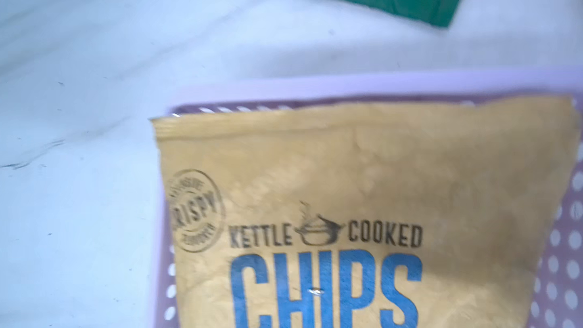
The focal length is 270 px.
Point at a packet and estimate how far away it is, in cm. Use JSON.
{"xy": [362, 222], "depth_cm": 14.6}
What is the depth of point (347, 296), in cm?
15.5
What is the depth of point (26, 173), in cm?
32.6
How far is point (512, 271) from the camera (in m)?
0.15
